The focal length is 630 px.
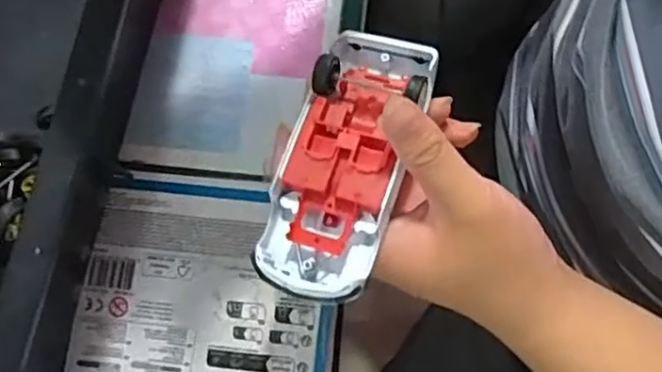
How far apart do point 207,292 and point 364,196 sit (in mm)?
123

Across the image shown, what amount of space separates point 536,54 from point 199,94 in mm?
217

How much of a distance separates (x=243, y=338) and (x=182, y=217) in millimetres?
76

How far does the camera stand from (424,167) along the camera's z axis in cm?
26.9

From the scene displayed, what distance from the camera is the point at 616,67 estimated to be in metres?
0.315

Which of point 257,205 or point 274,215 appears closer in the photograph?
point 274,215

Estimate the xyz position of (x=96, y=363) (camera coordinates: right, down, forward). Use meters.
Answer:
(-0.127, 0.096, 0.350)

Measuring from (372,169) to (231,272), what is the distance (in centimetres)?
11.8

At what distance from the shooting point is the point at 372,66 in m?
0.320

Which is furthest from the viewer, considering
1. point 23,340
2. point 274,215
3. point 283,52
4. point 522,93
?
point 522,93

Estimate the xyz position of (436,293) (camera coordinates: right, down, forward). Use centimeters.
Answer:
(4.9, 5.0, 29.5)

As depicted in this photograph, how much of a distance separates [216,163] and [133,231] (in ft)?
0.196

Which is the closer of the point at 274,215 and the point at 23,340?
the point at 23,340

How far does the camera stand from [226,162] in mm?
366

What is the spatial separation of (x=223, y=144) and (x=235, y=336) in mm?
108

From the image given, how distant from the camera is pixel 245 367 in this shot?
0.344 metres

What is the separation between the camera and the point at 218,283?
0.353 meters

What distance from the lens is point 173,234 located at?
0.359 meters

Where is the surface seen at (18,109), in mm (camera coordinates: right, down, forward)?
(-180, -44, 368)

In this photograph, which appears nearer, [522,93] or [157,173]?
[157,173]

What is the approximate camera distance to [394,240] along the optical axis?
0.292 metres

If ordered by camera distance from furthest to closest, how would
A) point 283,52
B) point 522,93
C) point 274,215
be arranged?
point 522,93
point 283,52
point 274,215

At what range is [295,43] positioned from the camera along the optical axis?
1.242 ft
